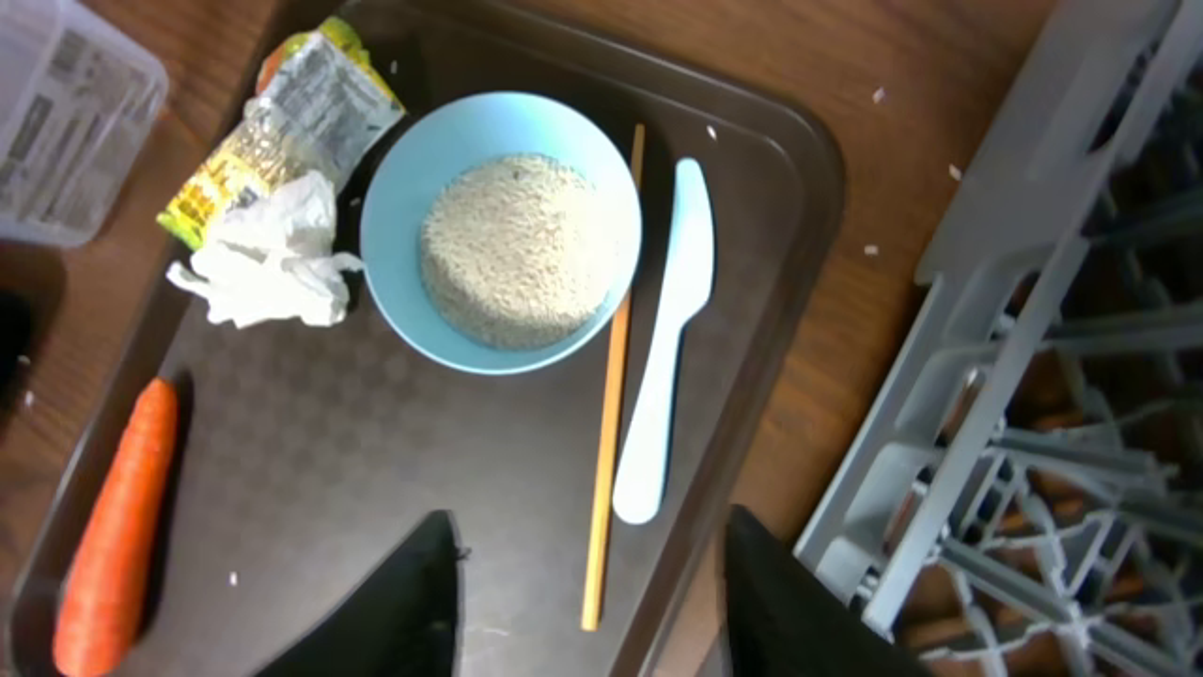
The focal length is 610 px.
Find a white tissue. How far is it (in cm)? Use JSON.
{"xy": [265, 271], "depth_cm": 27.9}
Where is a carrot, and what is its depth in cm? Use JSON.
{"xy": [106, 583], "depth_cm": 28.4}
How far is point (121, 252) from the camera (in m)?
0.324
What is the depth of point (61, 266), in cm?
32.6
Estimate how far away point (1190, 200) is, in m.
0.241
